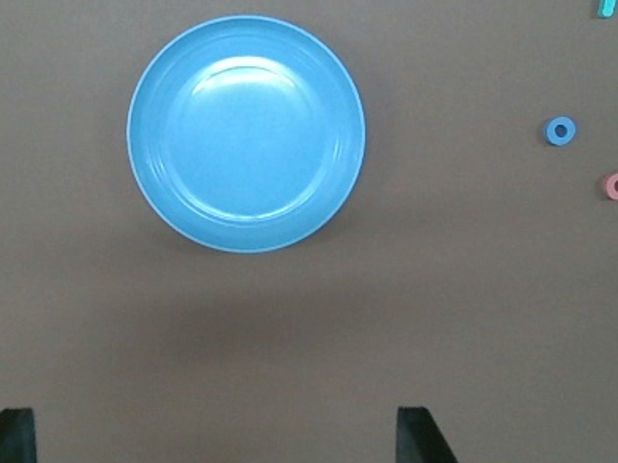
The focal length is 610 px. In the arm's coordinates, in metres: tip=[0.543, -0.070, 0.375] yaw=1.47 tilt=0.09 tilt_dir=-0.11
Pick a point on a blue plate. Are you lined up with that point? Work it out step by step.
Blue plate: pixel (248, 133)
Where the gripper would land: (244, 182)
Error right in the image: about 0.004 m
Error up in the image: about 0.043 m
Image right, in the arm's axes = (cos(yaw), sin(yaw)) = (cos(1.47), sin(1.47)) = (0.101, 0.995)
Image up, in the arm's axes = (-sin(yaw), cos(yaw)) = (-0.995, 0.101)
Move = error right * image right + error up * image up = 0.004 * (0.101, 0.995) + 0.043 * (-0.995, 0.101) = (-0.042, 0.008) m
Target = tip + move = (0.543, -0.070) + (-0.042, 0.008) = (0.501, -0.062) m
Distance to move = sqrt((-0.042)^2 + 0.008^2) = 0.043 m
Lined up (within 0.02 m)? 0.043 >= 0.02, so no
